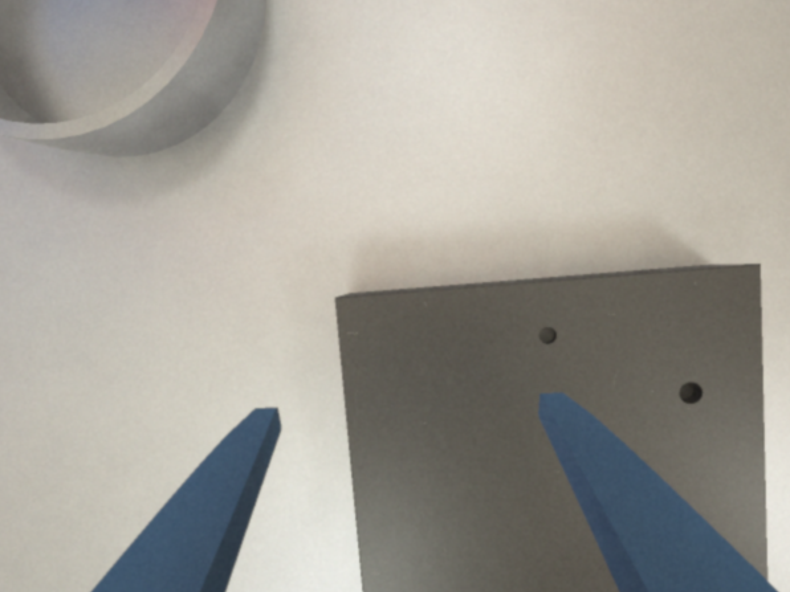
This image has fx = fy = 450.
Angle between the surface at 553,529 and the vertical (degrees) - 90°
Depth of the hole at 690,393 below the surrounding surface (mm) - 5 mm
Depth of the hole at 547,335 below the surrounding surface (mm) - 3 mm
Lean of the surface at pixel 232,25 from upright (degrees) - 4°
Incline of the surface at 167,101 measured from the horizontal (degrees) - 88°
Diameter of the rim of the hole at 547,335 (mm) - 6 mm
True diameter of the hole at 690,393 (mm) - 7 mm
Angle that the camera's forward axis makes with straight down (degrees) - 7°
